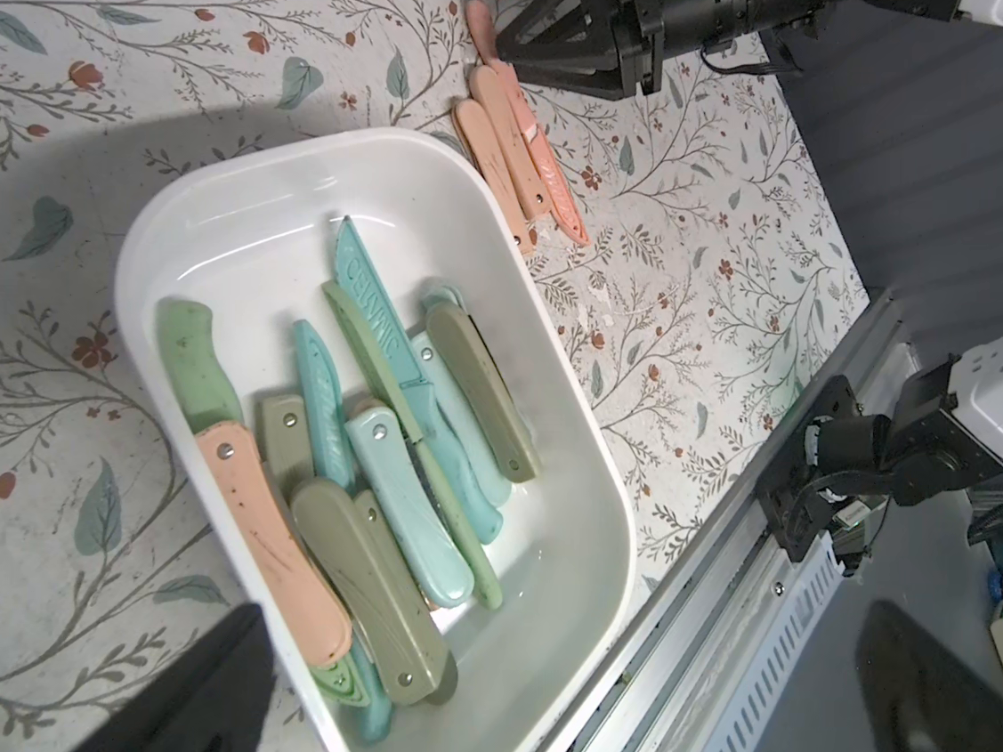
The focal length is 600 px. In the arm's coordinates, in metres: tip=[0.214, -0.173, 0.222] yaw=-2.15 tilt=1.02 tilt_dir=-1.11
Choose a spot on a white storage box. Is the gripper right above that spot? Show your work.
White storage box: at (233, 238)
Going straight down, the gripper lands at: (258, 577)
Gap right in the picture ~ -0.027 m
Gap up in the picture ~ 0.131 m
Picture right, in the arm's axes = (cos(yaw), sin(yaw)) = (cos(-2.15), sin(-2.15)) = (-0.547, -0.837)
Picture up, in the arm's axes = (-sin(yaw), cos(yaw)) = (0.837, -0.547)
Move = gap right * picture right + gap up * picture up = -0.027 * (-0.547, -0.837) + 0.131 * (0.837, -0.547) = (0.124, -0.049) m
Target = tip + move = (0.214, -0.173) + (0.124, -0.049) = (0.338, -0.222) m
Length of the move = sqrt(0.124**2 + (-0.049)**2) = 0.133 m
Lined up (within 0.02 m)? 0.133 >= 0.02, so no
